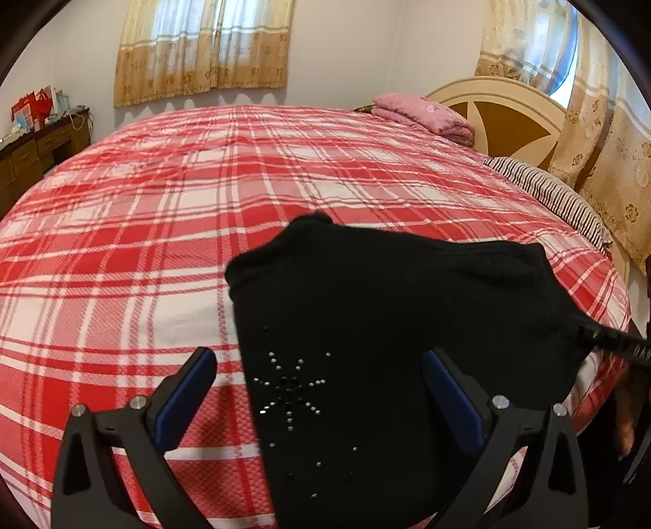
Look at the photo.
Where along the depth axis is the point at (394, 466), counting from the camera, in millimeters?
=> 77 millimeters
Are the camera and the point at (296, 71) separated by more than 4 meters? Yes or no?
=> no
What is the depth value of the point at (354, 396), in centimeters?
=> 9.5 centimeters
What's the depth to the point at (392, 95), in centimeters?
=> 118.6 centimeters
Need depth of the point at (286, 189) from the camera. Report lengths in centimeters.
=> 27.4 centimeters
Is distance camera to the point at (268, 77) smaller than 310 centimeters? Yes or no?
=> yes
